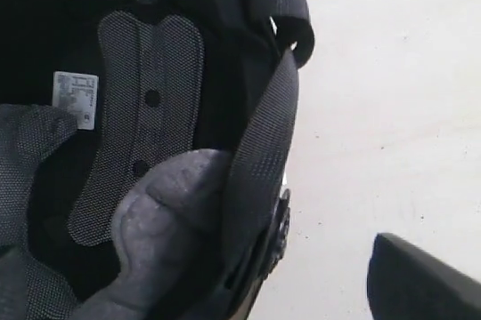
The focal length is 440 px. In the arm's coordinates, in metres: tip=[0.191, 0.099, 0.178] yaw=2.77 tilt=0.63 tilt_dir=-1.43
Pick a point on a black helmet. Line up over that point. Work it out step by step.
Black helmet: at (168, 207)
Going straight down, the gripper lands at: (238, 264)
Gap right in the picture: about -0.028 m
Gap up in the picture: about 0.021 m
Picture right, in the arm's axes = (cos(yaw), sin(yaw)) = (cos(2.77), sin(2.77)) = (-0.932, 0.363)
Picture up, in the arm's axes = (-sin(yaw), cos(yaw)) = (-0.363, -0.932)
Move = gap right * picture right + gap up * picture up = -0.028 * (-0.932, 0.363) + 0.021 * (-0.363, -0.932) = (0.018, -0.030) m
Goal = tip + move = (0.191, 0.099) + (0.018, -0.030) = (0.209, 0.069) m
Distance to move = sqrt(0.018^2 + (-0.030)^2) = 0.035 m
Lined up already (within 0.02 m)? 0.035 >= 0.02, so no
